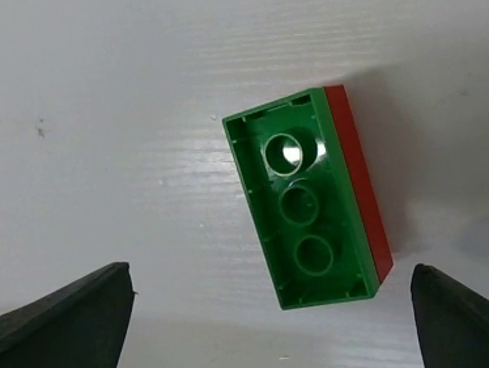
How far do the arm's fingertips sit from the green lego located at (285, 147)?
1. 0.038 m
2. 0.027 m
=> 1.
